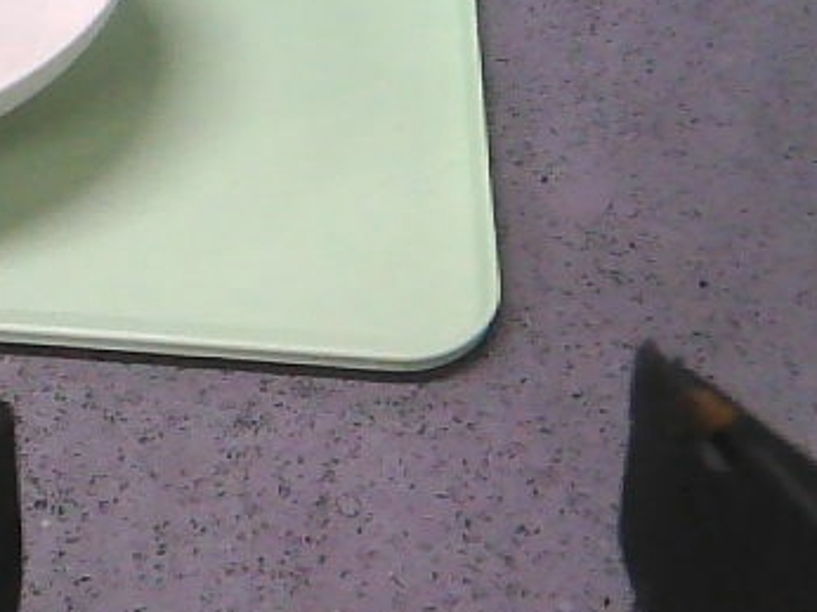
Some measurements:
> The tray located at (246, 180) sideways from the fingers: how far? (Unit: millimetres) Digits only. Count right as positive.
-22
> Along the gripper's pointing direction, how far is the fingertip plane from the tray located at (246, 180)? (Unit: millimetres) Digits only.
305
